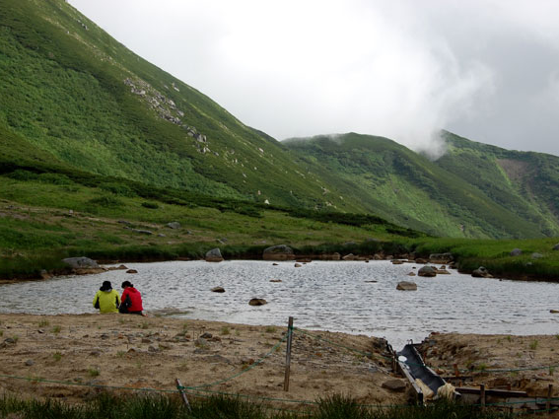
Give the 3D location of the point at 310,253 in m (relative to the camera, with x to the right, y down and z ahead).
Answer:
(4.80, 6.98, 75.29)

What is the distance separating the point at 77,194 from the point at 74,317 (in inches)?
2527

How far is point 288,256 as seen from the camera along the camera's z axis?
6956 cm

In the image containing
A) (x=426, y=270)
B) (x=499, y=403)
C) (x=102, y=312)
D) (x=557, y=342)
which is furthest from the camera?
(x=426, y=270)

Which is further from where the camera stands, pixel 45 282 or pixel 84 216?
pixel 84 216

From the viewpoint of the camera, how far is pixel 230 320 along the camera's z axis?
24.7 meters

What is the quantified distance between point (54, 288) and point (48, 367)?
903 inches

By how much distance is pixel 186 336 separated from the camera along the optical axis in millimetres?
17157

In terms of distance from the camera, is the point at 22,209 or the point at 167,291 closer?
the point at 167,291

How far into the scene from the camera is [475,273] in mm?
52263

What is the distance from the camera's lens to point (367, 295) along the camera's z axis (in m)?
35.8

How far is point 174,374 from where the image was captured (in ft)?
41.7

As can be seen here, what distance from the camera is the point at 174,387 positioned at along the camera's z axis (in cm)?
1149

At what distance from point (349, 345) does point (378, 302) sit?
49.0ft

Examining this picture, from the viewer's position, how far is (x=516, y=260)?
53301 mm

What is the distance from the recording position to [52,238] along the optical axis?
5141 cm

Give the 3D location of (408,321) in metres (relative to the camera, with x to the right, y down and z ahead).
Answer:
(6.95, 6.05, 25.76)

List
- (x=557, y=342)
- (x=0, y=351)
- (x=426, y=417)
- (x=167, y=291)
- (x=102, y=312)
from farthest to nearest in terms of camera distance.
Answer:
(x=167, y=291)
(x=102, y=312)
(x=557, y=342)
(x=0, y=351)
(x=426, y=417)

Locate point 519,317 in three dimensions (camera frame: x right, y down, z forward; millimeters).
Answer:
(13539, 6135, 27038)

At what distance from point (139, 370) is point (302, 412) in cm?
515

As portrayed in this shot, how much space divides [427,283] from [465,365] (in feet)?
93.9

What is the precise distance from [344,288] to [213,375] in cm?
2782

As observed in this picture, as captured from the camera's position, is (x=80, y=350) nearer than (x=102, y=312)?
Yes
